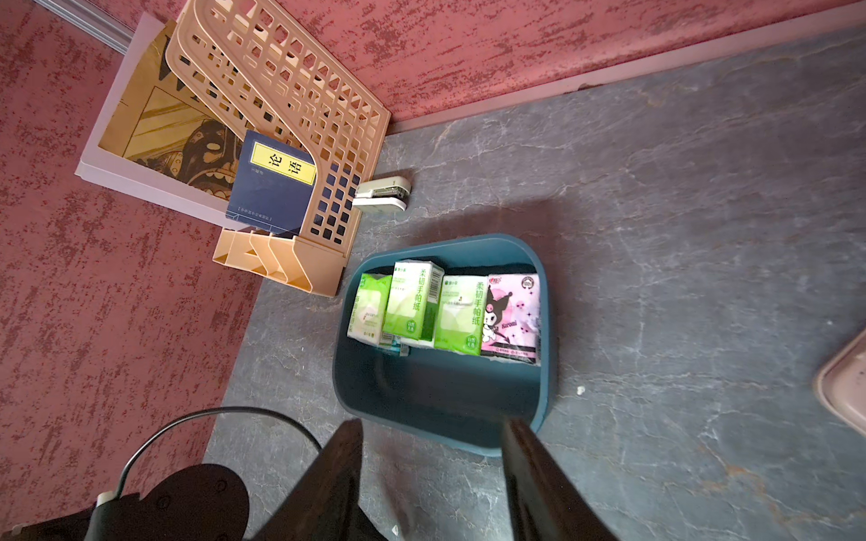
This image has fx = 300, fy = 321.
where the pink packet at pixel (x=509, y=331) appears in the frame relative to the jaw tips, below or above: above
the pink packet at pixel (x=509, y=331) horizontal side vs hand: right
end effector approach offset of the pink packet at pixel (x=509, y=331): 15 cm
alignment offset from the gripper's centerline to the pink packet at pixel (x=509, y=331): 7 cm right / 8 cm down
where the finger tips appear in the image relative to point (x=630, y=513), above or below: above
